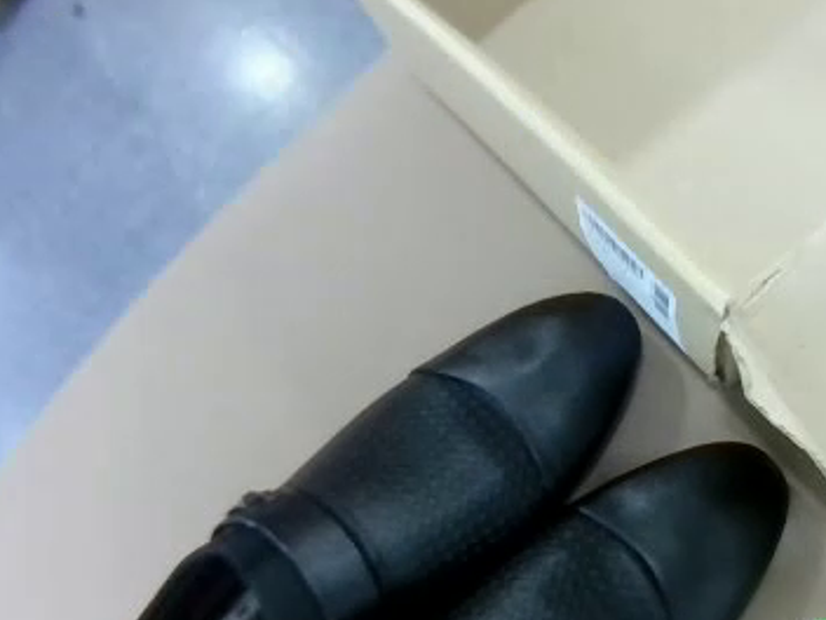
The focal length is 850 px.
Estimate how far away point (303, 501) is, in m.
0.301
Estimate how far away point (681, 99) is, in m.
0.372
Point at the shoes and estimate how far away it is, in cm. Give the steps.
Position in the image: (461, 536)
Opposite edges: (306, 463), (426, 611)
Span in pixels = sqrt((426 - 306)^2 + (611 - 463)^2) = 191 px
True span: about 7.3 cm
Depth = focal length * true span / span in pixels = 850 * 7.3 / 191 = 32.5 cm
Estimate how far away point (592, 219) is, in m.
0.281
